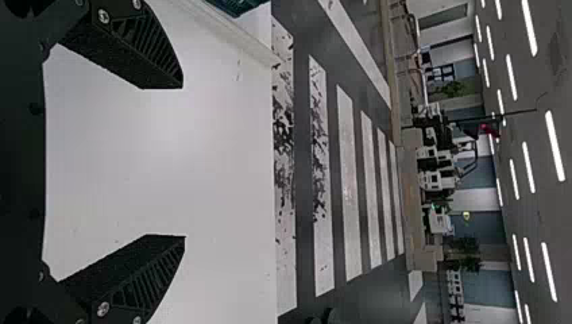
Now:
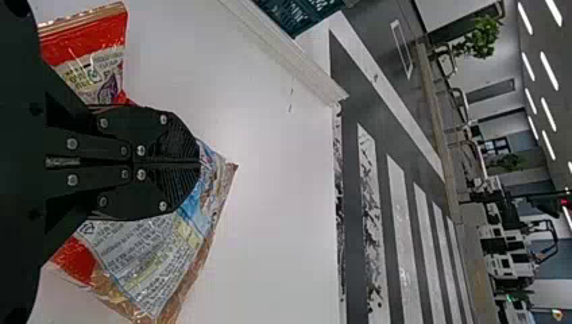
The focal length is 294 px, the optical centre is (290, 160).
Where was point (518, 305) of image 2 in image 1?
[439, 210]
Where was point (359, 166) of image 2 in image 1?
[309, 98]
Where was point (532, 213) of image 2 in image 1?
[459, 136]
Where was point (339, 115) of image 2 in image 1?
[291, 48]
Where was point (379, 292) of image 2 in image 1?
[324, 206]
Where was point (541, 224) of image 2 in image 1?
[468, 145]
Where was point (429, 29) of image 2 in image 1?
out of view
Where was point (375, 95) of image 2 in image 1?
[329, 23]
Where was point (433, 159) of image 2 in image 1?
[382, 87]
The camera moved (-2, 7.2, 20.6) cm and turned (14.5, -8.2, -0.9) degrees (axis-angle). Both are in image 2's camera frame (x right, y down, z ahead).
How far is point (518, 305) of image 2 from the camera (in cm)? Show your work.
In image 1: (439, 210)
Lens distortion: small
With the camera's turn undone = (439, 210) rotated by (-14.5, 8.2, 0.9) degrees = (511, 304)
Disparity in x = 511 - 518 = -7 px, too small to triangulate
Depth ≈ 689.3 cm
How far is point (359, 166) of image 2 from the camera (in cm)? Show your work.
In image 1: (309, 98)
Lens distortion: small
With the camera's turn undone = (309, 98) rotated by (-14.5, 8.2, 0.9) degrees = (352, 174)
Disparity in y = 174 - 166 = 8 px, too small to triangulate
Depth ≈ 261.6 cm
